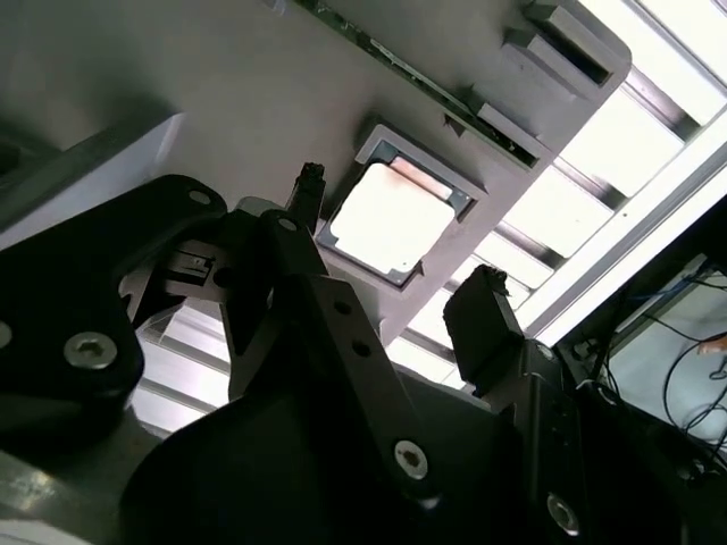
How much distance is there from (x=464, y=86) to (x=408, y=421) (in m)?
0.15

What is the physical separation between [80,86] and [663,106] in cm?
24.0

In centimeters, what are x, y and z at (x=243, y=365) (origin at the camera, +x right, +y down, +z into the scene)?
(-2.7, 2.1, 10.2)

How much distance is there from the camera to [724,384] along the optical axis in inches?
50.40

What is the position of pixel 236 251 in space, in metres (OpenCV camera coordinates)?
(-0.028, -0.004, 0.103)

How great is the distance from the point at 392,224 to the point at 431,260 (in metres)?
0.04

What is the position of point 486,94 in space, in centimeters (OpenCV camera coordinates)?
(5.0, -7.0, 17.8)

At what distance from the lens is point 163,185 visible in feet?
0.33

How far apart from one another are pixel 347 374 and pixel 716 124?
211mm

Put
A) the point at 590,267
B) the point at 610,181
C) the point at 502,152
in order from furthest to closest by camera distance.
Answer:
1. the point at 590,267
2. the point at 610,181
3. the point at 502,152

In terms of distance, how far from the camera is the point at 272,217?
11.0 centimetres

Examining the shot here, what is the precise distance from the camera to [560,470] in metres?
0.07

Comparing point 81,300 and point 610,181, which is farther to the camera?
point 610,181

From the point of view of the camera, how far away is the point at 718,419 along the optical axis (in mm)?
1364

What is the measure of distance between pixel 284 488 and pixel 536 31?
159 millimetres

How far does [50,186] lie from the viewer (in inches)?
4.49

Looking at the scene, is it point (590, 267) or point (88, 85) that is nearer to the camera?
point (88, 85)

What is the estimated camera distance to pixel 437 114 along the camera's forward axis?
0.601 feet

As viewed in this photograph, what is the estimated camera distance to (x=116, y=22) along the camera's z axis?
0.542 feet

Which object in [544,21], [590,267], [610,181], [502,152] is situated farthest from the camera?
[590,267]

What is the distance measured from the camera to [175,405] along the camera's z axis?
28.6 centimetres

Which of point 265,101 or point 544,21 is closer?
point 544,21
